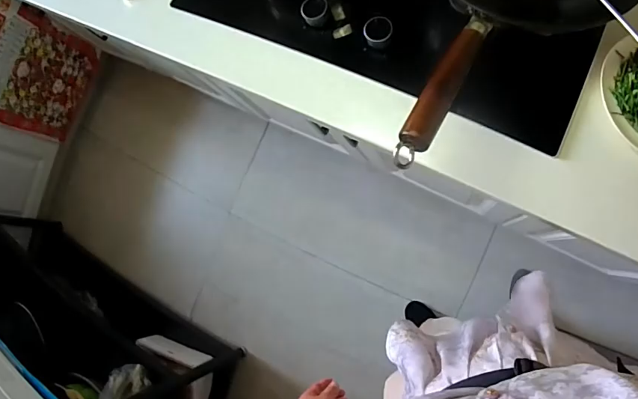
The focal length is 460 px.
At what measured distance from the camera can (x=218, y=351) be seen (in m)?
1.43

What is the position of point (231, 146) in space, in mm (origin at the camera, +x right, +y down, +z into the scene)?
(-287, -167, 1467)

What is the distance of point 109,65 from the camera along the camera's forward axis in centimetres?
152.1

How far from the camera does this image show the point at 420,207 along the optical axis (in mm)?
1267

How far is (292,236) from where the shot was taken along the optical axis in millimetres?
1406

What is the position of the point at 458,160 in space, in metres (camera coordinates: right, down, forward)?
(0.195, -0.055, 0.626)

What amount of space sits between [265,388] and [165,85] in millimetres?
1030

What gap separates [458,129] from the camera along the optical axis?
2.007 feet

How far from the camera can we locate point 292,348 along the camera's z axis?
4.602 feet

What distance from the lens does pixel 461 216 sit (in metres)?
1.24

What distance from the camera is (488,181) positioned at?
0.61m

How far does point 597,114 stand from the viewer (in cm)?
54.2

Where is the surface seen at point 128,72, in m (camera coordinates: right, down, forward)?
(-0.713, -0.437, 1.515)
